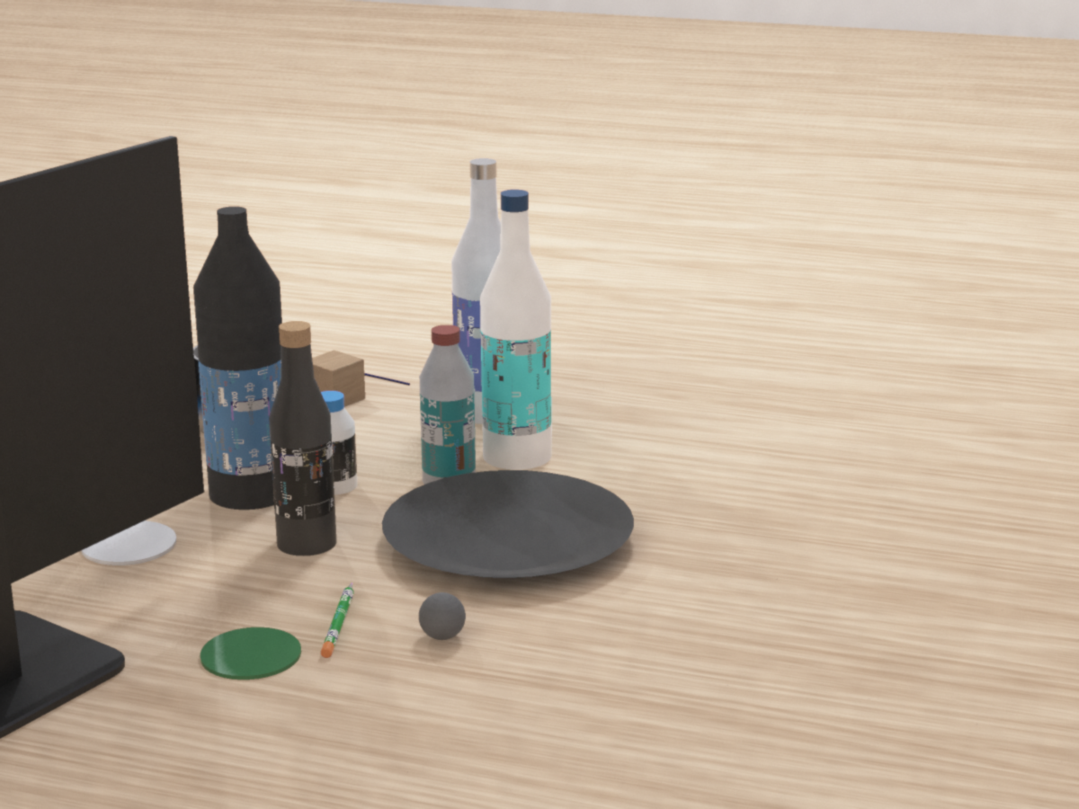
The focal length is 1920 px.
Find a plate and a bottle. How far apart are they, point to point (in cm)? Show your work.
Plate: at (507, 523), depth ≈ 196.2 cm
Bottle: at (301, 451), depth ≈ 186.3 cm
Gap across the image ≈ 21.2 cm
Depth gap = 196.2 − 186.3 = 9.9 cm
Straight-line distance = √(gap across the image² + depth gap²) = √(21.2² + 9.9²) = 23.4 cm
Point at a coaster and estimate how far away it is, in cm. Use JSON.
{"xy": [133, 545], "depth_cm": 192.0}
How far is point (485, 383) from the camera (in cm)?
208.2
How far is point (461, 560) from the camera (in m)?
1.884
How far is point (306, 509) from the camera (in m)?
1.886
